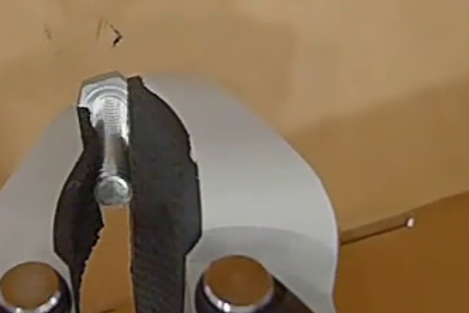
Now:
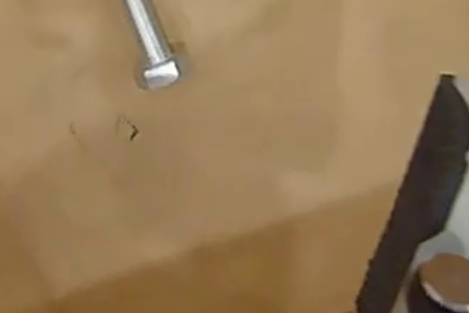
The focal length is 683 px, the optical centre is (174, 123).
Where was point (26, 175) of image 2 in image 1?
out of view
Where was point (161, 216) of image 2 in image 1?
hidden
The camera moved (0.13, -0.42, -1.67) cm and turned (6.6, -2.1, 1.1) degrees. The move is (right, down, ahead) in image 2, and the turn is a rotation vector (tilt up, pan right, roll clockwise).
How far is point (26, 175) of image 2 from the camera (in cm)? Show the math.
Same point in image 1: out of view, so can't triangulate
Estimated depth ≈ 19.5 cm
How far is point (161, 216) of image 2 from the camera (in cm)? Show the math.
Same point in image 1: hidden, so can't triangulate
Estimated depth ≈ 20.2 cm
